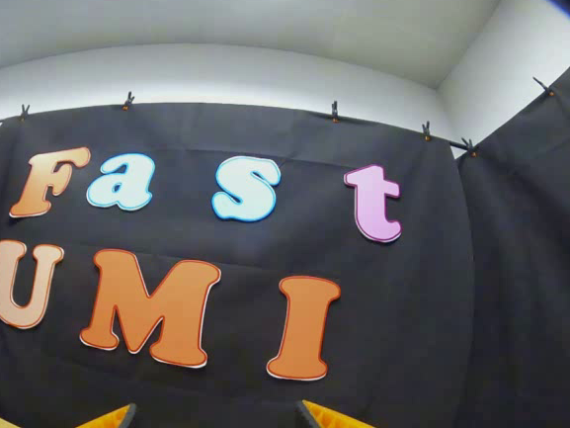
distance from the surface at 304,98 to the surface at 215,79 in meters? Digits only. 0.694
Could you check which is nearer to the camera, the surface at 210,408 or the surface at 394,132? surface at 210,408
please estimate depth for the surface at 269,155
Give it in meters. Digits only. 0.986
